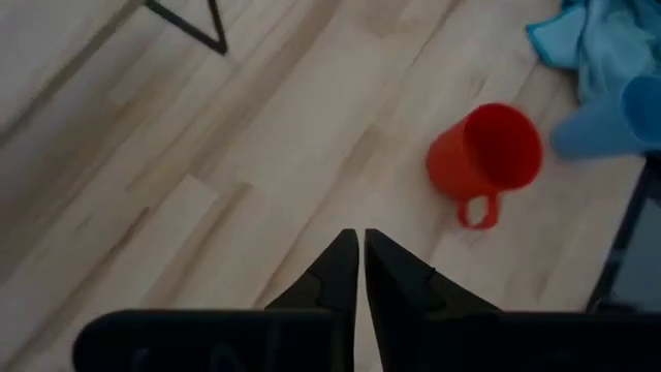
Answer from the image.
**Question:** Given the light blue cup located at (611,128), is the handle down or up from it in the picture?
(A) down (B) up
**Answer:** (A) down

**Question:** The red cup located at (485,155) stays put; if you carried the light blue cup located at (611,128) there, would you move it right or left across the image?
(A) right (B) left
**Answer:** (B) left

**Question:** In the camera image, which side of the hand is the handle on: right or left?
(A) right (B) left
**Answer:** (A) right

